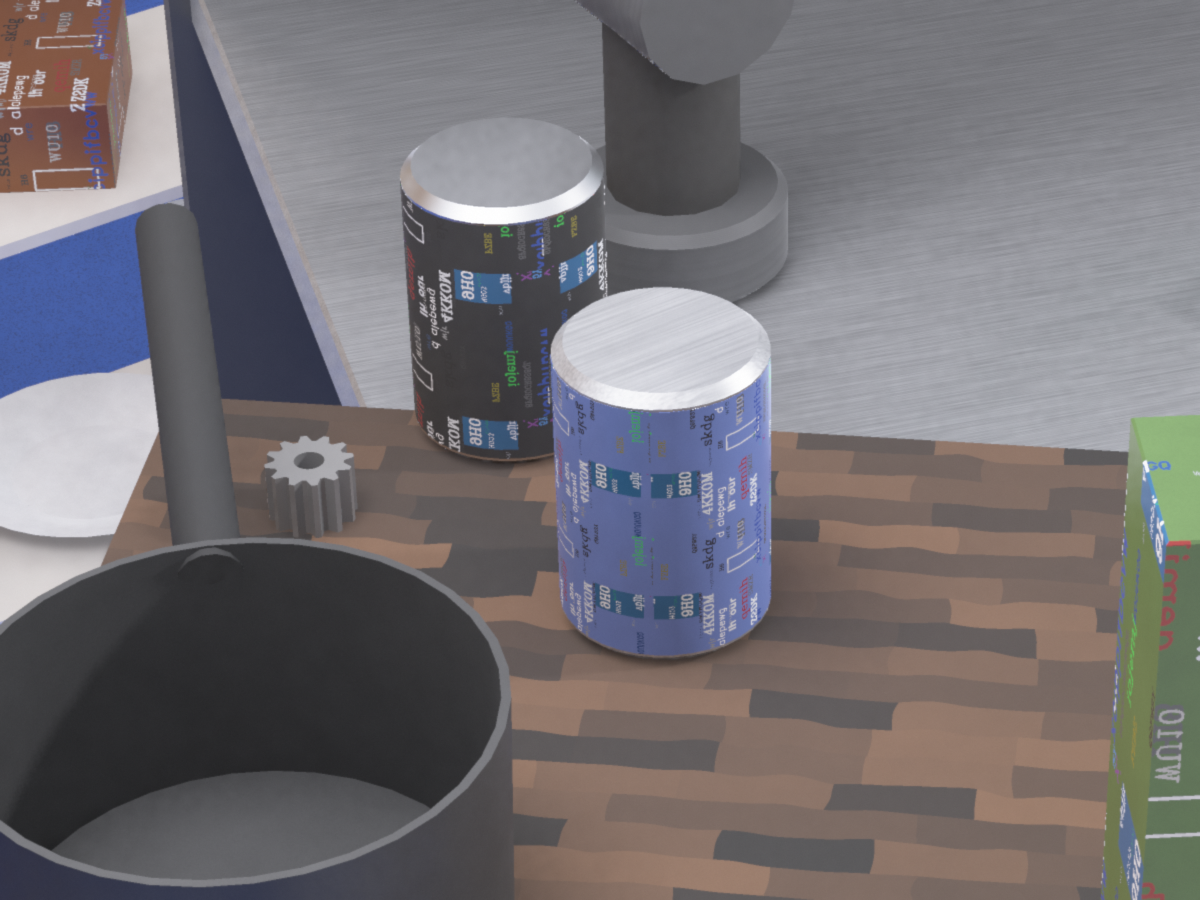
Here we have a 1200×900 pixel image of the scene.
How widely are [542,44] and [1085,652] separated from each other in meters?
0.493

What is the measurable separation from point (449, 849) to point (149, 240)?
0.303 metres

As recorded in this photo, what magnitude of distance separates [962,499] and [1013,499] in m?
0.019

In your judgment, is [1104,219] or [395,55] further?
[395,55]

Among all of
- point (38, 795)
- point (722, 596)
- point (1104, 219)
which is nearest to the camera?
point (38, 795)

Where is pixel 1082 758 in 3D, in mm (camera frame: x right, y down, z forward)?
(160, 102, 1256)

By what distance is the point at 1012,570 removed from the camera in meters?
1.345

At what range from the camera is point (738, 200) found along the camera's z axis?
1.496m

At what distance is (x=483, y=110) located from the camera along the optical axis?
5.362 ft

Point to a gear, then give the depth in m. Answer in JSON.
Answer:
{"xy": [311, 486], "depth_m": 1.360}

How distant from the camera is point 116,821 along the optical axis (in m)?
1.236

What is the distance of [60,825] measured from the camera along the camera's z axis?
4.018 feet

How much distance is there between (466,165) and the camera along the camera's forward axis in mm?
1373

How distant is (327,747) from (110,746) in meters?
0.071

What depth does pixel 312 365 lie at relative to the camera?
188.9 cm

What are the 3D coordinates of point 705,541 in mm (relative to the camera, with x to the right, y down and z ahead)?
(36, 31, 1277)

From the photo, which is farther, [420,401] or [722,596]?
[420,401]

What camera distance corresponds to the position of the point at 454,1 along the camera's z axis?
1.719 meters
